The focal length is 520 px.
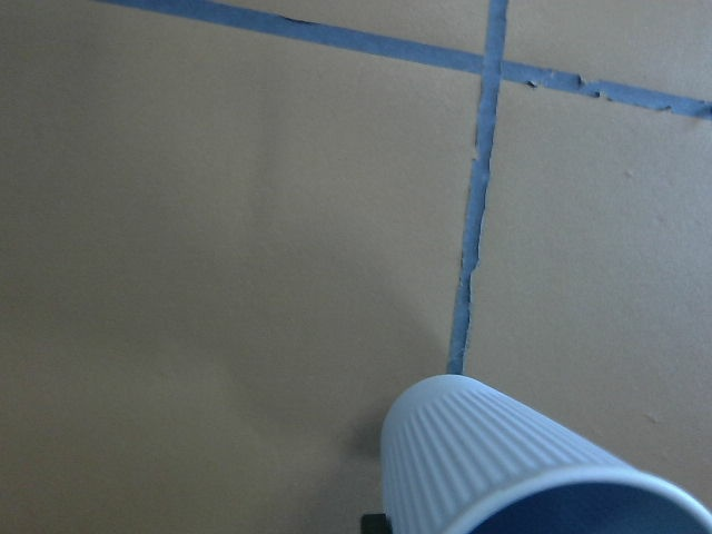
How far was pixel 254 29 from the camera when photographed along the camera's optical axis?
9.33 inches

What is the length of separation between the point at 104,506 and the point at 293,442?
0.084 metres

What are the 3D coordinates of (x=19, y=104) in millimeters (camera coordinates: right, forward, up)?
(-144, 220, 71)

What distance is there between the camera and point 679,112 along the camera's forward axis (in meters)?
0.271

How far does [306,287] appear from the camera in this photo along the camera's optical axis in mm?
238

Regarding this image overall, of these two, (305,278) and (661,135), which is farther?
(661,135)

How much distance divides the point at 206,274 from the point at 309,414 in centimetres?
7.9

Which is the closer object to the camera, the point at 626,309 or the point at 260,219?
the point at 260,219

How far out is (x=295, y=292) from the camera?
0.777 ft

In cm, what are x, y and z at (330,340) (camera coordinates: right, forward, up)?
(-1.2, 23.9, -3.3)

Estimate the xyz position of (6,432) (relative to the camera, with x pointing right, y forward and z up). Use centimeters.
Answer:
(-14.7, 21.6, -6.8)

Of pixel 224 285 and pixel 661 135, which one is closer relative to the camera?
pixel 224 285

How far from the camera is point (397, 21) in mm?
248

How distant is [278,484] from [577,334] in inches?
6.35

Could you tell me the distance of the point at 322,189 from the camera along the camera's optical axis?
0.240 m

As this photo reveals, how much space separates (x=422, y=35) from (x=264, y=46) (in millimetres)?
76

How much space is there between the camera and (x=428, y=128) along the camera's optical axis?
24.9 centimetres

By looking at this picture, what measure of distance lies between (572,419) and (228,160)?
0.207m

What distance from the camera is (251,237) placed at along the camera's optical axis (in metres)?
0.234

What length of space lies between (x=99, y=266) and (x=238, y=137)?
8.3cm

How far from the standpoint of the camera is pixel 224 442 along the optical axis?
230 mm
